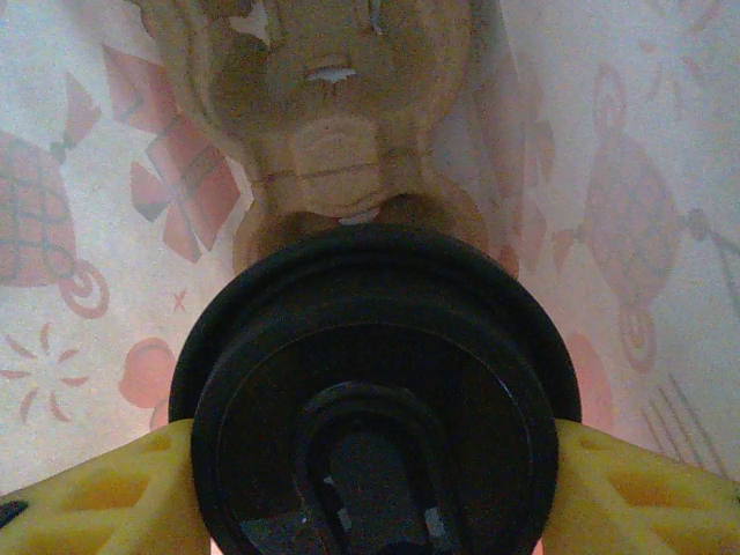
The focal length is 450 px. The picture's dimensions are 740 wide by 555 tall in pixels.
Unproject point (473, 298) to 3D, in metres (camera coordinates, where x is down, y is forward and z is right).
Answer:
(0.003, 0.085, 0.019)

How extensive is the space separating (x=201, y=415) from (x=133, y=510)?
0.70 inches

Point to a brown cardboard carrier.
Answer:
(335, 127)

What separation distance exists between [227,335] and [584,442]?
6.9 centimetres

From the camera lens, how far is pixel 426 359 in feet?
0.25

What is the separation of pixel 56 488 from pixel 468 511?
2.70 inches

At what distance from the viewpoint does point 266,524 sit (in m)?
0.08

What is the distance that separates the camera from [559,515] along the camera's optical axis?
0.276ft

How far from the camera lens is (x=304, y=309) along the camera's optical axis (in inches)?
2.90

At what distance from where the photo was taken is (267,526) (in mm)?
83

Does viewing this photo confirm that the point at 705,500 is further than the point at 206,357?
No

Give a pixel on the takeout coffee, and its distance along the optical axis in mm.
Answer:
(370, 347), 76 mm

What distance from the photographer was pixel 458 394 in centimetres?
7.8

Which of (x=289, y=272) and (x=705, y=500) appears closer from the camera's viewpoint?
(x=705, y=500)

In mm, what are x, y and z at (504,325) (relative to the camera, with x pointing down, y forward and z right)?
(8, 86, 25)

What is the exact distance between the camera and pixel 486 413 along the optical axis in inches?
3.10

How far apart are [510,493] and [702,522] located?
30mm

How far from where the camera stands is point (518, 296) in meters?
0.09
